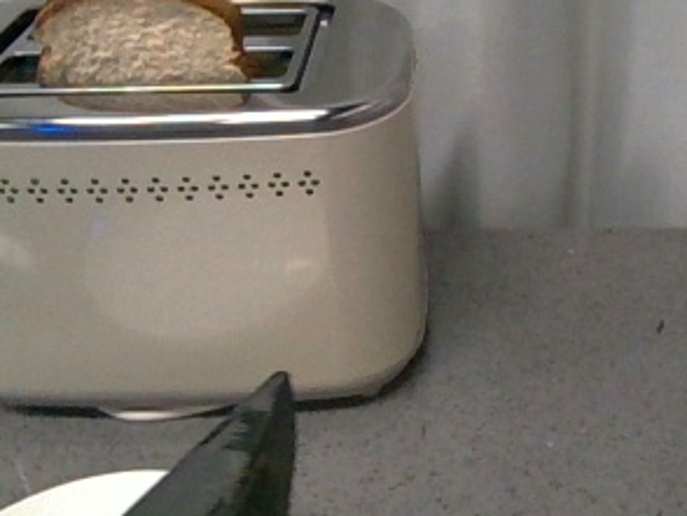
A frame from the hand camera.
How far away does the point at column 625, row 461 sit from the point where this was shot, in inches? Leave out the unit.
18.0
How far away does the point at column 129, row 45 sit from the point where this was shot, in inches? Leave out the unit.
16.8
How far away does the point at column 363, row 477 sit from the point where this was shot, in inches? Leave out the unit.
18.5
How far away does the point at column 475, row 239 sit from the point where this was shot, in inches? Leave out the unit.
25.1
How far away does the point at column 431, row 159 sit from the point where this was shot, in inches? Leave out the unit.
25.9
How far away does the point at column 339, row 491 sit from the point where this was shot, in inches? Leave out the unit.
18.3
